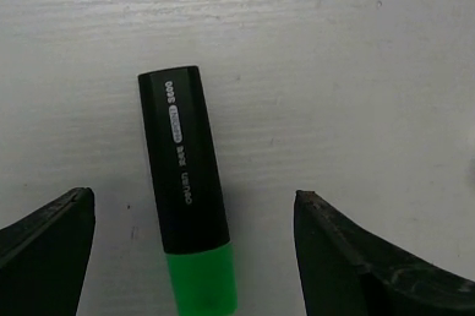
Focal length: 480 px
How far is the green-capped marker located at (184, 202) from where the picture was taken? -> 18.9 centimetres
Sideways, where's the green-capped marker located at (184, 202) compared to the fingertips? -> left by 0.4 centimetres
